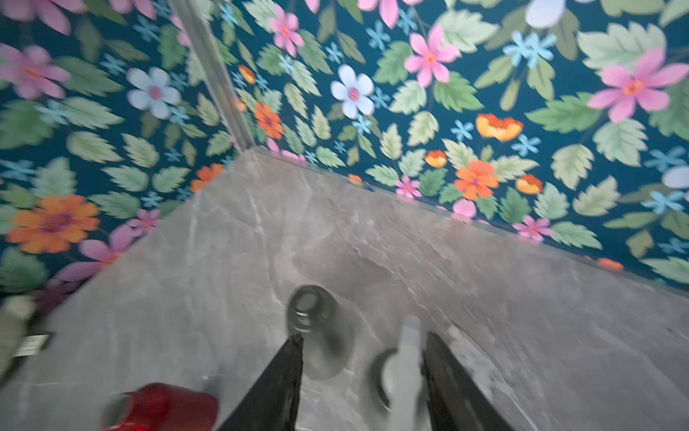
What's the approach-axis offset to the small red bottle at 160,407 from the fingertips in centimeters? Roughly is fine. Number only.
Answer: 6
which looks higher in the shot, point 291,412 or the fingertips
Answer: the fingertips
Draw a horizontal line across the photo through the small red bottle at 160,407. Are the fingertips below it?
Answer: no
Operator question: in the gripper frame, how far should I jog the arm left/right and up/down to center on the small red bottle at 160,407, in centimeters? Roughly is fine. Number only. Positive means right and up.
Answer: (-19, -17)
